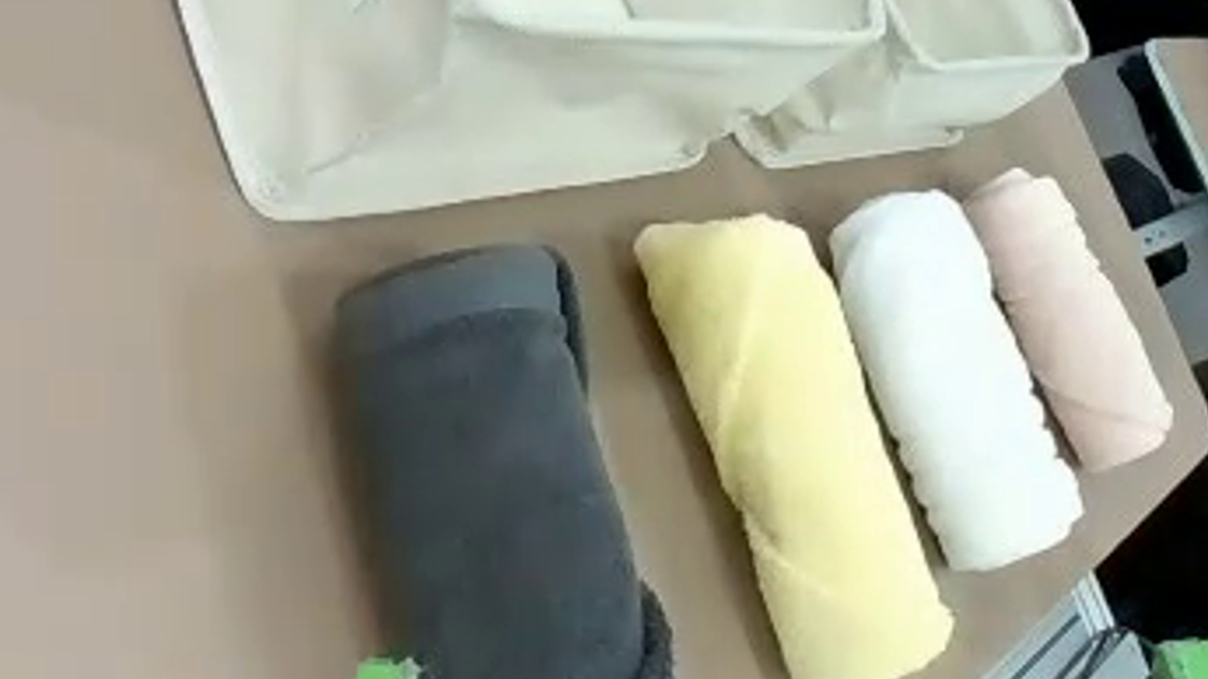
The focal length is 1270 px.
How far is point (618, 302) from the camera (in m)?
0.569
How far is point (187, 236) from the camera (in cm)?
40.8
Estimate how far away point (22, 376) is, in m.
0.342
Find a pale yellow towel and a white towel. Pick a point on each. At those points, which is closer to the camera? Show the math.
Pale yellow towel: pixel (744, 288), depth ≈ 54.9 cm
White towel: pixel (936, 348), depth ≈ 66.5 cm
Depths: 54.9 < 66.5
Closer: pale yellow towel
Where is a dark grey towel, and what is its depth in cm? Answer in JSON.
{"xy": [516, 596], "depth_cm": 38.5}
